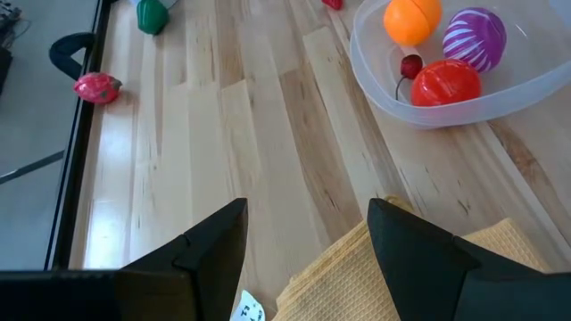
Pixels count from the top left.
Query: How should I move — left/right, up/down — so the gripper aims at the small cherry at 411,63? Answer in a sentence.
Result: The sideways and vertical offset from the gripper's axis to the small cherry at 411,63 is 114 mm right and 51 mm up.
Query: Distance, please: fingertips to the orange toy fruit at 413,16. Answer in a sentence.
Result: The straight-line distance between the gripper tips and the orange toy fruit at 413,16 is 258 mm.
Query: Along the approach direction, how far must the gripper still advance to reach the small cherry at 411,63? Answer in a sentence.
Result: The along-axis distance from the fingertips to the small cherry at 411,63 works out to 210 mm.
